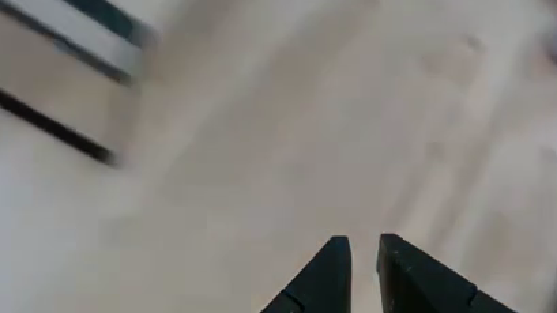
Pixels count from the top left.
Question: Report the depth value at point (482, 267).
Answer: 0.442 metres.

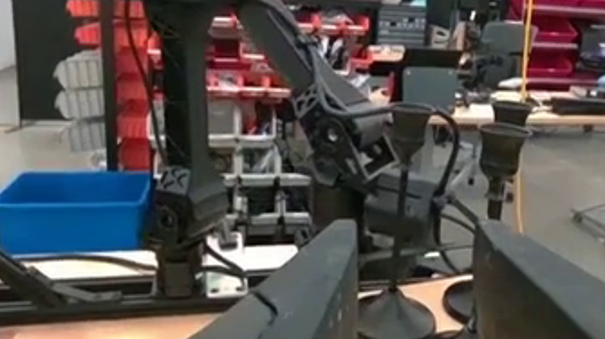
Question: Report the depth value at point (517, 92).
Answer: 2.849 metres.

